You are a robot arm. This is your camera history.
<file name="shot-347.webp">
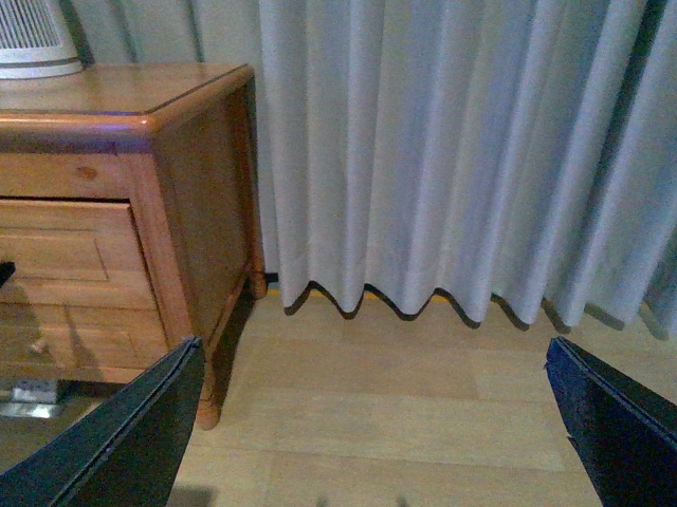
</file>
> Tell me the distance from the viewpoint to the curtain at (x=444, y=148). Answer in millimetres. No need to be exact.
733 mm.
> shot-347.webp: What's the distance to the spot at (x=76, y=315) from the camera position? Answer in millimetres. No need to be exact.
549 mm.
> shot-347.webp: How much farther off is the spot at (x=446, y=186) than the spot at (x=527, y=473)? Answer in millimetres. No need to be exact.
143 mm.
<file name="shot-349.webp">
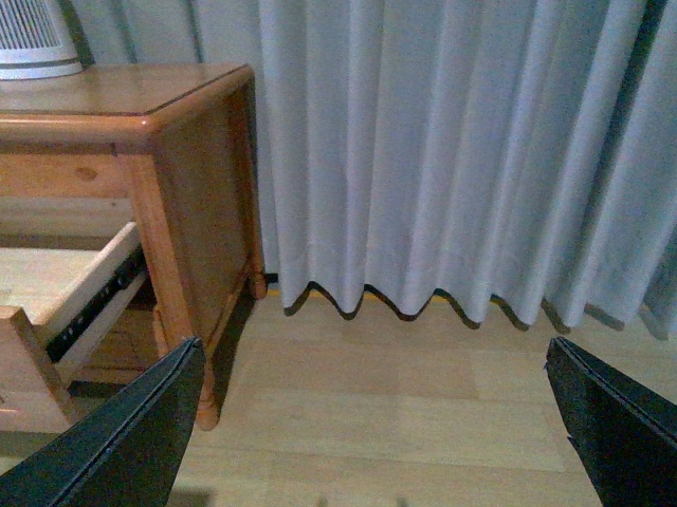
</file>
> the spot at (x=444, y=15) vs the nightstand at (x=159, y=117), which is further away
The spot at (x=444, y=15).
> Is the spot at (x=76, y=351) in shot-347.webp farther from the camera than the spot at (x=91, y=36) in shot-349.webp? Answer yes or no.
No.
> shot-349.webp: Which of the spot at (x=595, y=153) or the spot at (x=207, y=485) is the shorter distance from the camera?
The spot at (x=207, y=485).
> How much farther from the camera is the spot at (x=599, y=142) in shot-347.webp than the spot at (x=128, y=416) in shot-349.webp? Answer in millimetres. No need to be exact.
629 mm.
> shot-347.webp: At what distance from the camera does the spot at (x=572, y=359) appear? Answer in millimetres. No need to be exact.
92 mm.
